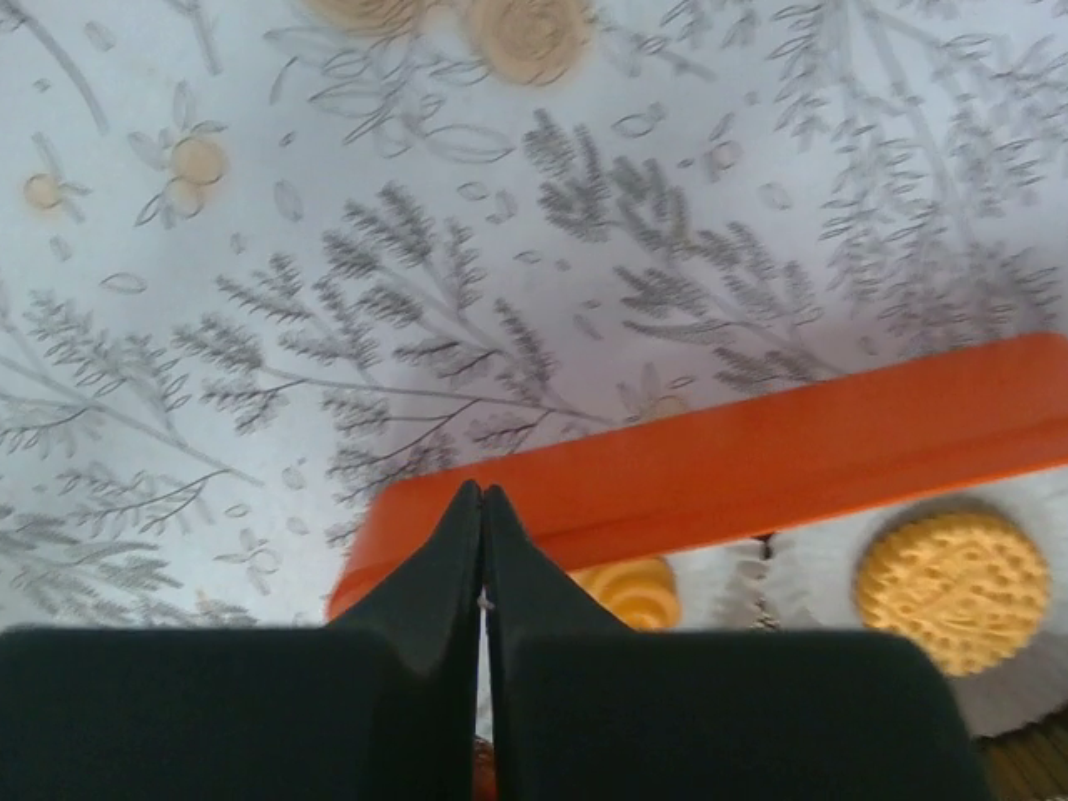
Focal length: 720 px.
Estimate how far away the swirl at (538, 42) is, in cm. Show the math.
True size ≈ 2.6 cm
Edges: (476, 42), (586, 42)
Apparent size = 586 - 476 = 110 px
Distance = focal length * true size / apparent size = 720 * 2.6 / 110 = 17.0 cm
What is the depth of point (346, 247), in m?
0.185
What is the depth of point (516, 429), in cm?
19.9
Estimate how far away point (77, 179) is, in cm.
18.1
